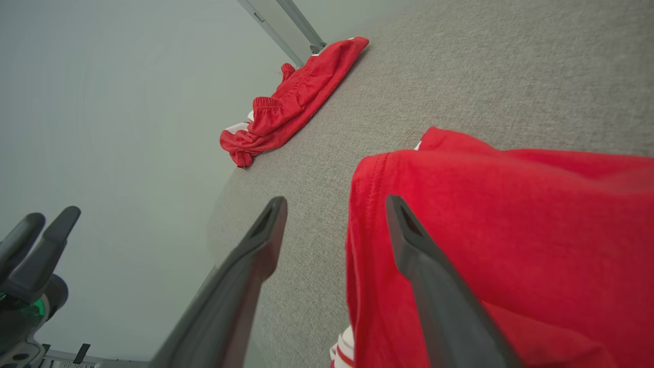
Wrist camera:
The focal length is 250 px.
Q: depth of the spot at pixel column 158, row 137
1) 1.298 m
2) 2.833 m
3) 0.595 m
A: 3) 0.595 m
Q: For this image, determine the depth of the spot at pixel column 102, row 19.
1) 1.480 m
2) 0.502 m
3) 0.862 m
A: 2) 0.502 m
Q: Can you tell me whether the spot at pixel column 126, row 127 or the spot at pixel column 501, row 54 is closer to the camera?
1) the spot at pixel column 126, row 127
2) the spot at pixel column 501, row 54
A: 2) the spot at pixel column 501, row 54
